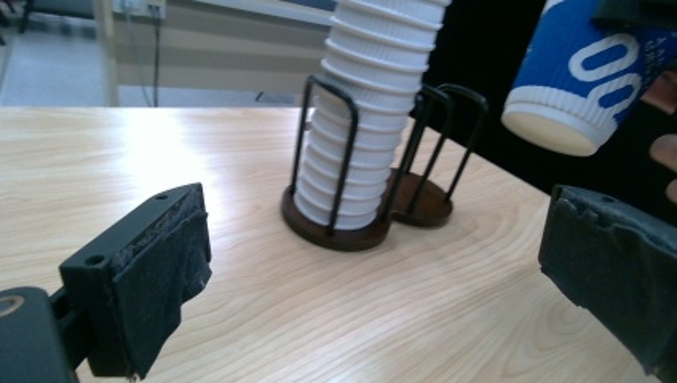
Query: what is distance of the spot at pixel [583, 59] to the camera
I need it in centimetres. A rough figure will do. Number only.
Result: 18
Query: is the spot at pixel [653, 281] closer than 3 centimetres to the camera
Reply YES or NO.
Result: NO
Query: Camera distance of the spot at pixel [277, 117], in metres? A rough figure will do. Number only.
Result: 0.53
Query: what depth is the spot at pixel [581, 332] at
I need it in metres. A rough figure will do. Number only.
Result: 0.28
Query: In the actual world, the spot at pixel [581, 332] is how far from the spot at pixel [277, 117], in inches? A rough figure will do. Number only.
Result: 18
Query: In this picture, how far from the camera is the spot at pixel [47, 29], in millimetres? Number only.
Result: 2772
